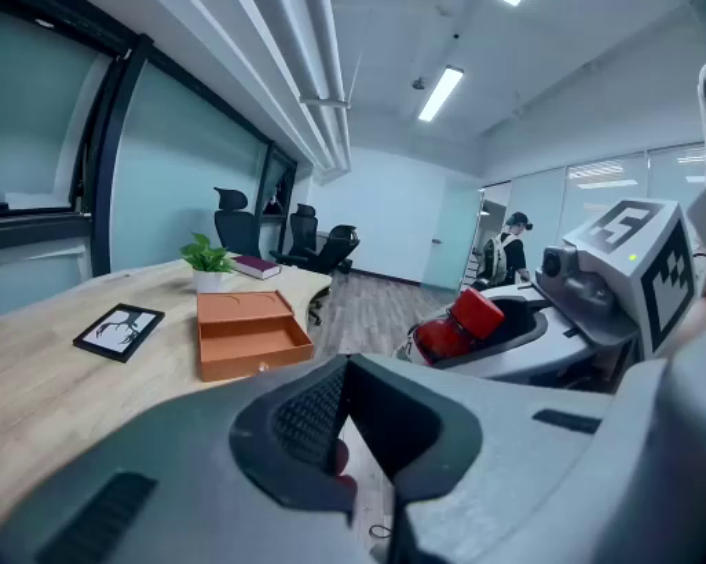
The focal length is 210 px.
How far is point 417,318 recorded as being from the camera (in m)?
2.731

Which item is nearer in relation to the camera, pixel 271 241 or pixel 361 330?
pixel 361 330

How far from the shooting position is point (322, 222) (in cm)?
376.2

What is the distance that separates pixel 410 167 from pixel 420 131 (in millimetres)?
790

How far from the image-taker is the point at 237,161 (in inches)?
60.87

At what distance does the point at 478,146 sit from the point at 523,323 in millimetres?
4928

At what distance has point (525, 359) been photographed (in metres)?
0.089

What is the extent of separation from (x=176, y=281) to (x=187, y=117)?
3.708 ft

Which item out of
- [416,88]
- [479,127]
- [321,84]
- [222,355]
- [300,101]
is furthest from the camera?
[479,127]

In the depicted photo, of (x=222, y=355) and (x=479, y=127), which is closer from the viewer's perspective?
(x=222, y=355)

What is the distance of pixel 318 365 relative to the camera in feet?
0.326

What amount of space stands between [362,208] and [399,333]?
96.17 inches

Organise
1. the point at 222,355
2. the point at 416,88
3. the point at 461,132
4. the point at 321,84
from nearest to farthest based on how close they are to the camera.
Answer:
1. the point at 222,355
2. the point at 321,84
3. the point at 416,88
4. the point at 461,132

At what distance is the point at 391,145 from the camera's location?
3.411 metres

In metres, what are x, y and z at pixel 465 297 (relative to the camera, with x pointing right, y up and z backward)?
(0.067, -0.011, -0.117)

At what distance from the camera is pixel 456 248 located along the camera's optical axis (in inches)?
151.15

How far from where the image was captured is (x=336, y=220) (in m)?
3.757

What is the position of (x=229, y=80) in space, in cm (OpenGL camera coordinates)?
(-73.3, 117.4, -76.7)

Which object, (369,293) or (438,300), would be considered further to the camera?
(438,300)

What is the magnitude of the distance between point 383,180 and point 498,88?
2.403m

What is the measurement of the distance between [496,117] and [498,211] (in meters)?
1.900

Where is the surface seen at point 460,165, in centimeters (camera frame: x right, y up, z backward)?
(217.1, 225.6, -349.0)

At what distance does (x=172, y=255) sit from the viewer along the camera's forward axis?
114.9cm
